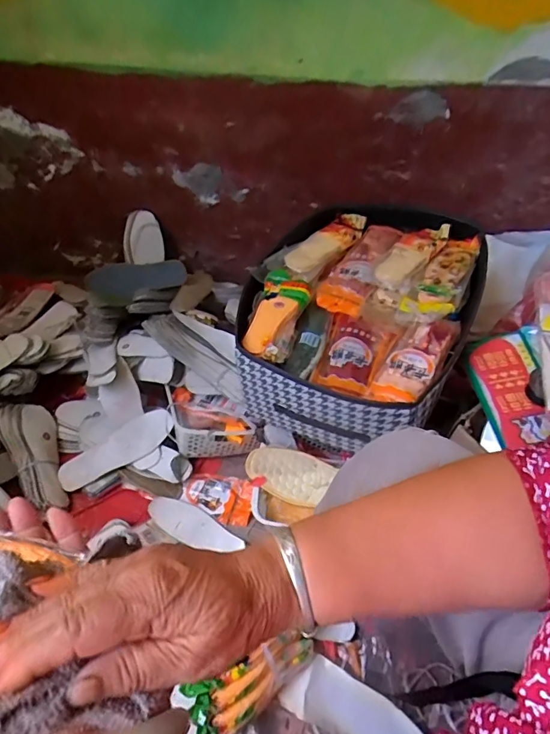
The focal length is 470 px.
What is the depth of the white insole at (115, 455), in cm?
87.2
